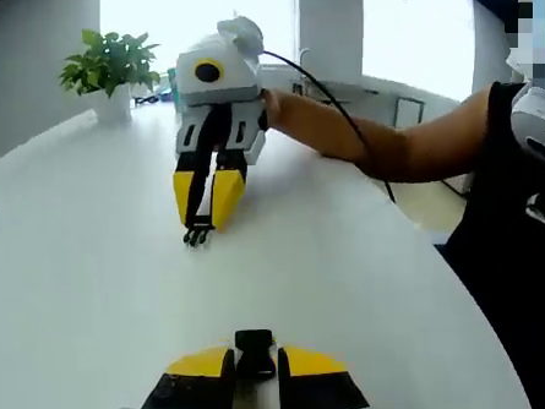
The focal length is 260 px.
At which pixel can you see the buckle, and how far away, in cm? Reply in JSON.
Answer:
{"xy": [254, 352], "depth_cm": 11.9}

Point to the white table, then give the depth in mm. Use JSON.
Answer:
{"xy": [30, 288], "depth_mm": 138}

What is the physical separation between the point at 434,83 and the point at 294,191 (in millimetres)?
3154

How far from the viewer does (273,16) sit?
1912 mm

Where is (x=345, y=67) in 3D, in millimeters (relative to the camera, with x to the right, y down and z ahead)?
(722, -1319, 2184)

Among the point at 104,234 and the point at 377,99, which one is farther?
the point at 377,99

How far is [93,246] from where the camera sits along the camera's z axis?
7.59 inches

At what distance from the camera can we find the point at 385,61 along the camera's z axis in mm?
2205

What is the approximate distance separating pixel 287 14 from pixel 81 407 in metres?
2.637

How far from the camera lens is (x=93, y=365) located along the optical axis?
0.101 meters

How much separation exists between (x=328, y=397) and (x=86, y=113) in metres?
1.636

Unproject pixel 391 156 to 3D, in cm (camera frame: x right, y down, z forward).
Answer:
(18.1, -7.6, 36.2)

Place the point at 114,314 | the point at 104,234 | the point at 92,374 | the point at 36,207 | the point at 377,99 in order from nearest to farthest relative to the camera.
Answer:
the point at 92,374, the point at 114,314, the point at 104,234, the point at 36,207, the point at 377,99

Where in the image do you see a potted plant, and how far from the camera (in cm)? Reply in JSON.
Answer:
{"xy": [109, 66], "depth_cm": 62.6}

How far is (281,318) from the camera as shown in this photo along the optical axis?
14.6cm

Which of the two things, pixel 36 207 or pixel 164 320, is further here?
pixel 36 207

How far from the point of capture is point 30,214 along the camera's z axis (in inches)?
9.25

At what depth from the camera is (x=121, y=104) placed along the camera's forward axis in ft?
2.413

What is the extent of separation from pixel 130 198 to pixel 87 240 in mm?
81

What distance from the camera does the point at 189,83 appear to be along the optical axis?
8.17 inches
